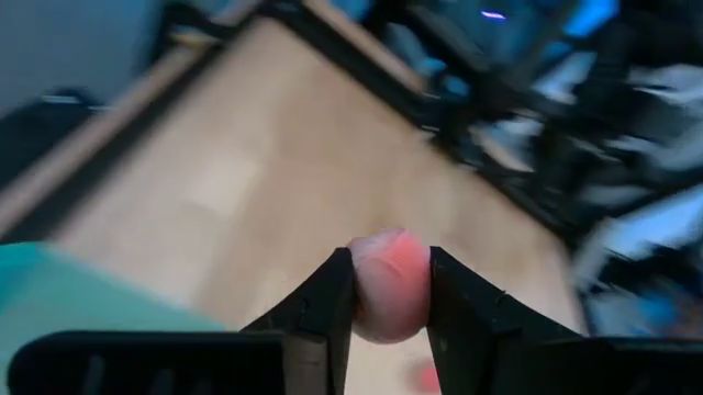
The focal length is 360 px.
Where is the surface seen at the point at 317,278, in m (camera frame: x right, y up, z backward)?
(-0.008, -0.017, -0.080)

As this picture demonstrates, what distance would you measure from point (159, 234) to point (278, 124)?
198mm

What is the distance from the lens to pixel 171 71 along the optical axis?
36.3 centimetres

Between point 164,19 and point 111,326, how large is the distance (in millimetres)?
320

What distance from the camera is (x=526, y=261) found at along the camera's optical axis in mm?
639

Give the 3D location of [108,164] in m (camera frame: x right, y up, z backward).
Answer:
(-0.193, 0.030, -0.276)

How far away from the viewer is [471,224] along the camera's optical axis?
58.6 centimetres

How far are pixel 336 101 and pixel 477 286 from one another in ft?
1.58

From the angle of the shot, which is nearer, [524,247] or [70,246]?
[70,246]

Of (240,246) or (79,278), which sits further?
(240,246)

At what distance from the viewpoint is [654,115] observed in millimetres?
322

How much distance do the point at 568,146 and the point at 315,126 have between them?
294 mm

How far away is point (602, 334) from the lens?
0.64 metres

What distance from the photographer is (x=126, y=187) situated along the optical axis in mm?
283

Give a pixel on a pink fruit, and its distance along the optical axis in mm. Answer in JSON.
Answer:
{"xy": [389, 282], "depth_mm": 91}

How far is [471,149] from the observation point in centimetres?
65.2

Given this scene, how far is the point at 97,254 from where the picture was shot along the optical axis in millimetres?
249

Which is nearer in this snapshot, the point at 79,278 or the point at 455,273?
the point at 455,273
